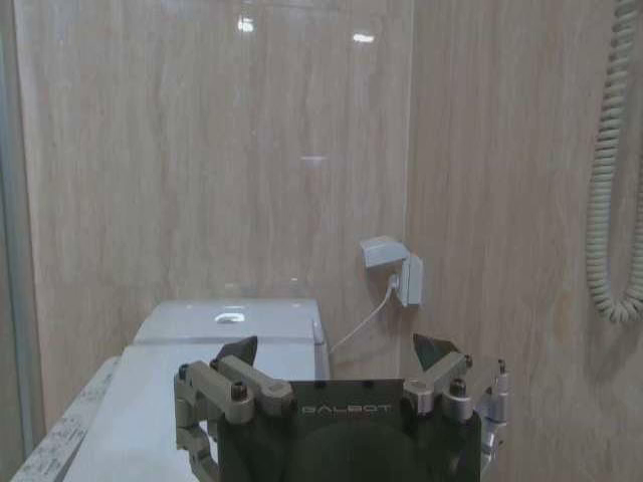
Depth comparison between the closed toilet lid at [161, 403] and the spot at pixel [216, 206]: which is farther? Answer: The spot at pixel [216, 206].
